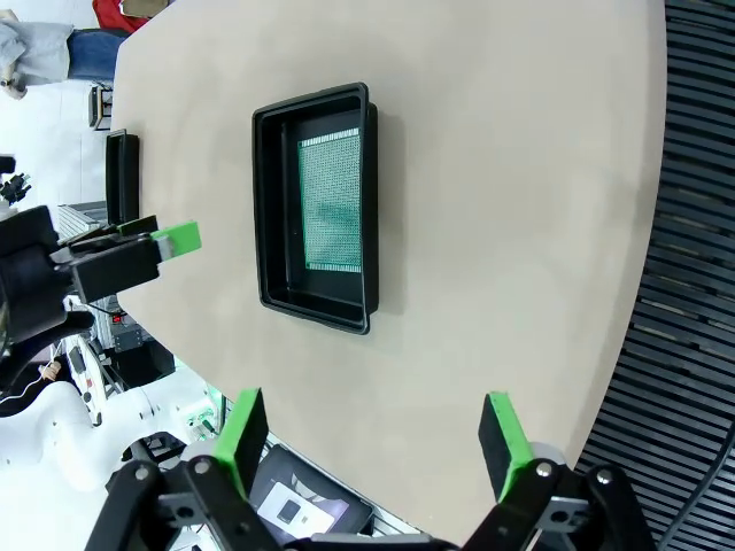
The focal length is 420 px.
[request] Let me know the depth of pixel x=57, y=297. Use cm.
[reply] 22.7 centimeters
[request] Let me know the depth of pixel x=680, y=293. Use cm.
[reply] 17.7 centimeters
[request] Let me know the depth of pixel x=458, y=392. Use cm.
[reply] 30.8 centimeters
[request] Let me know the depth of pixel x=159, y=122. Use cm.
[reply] 55.7 centimeters
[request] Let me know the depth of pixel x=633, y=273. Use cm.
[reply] 21.2 centimeters
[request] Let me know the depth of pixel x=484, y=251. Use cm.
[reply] 27.5 centimeters
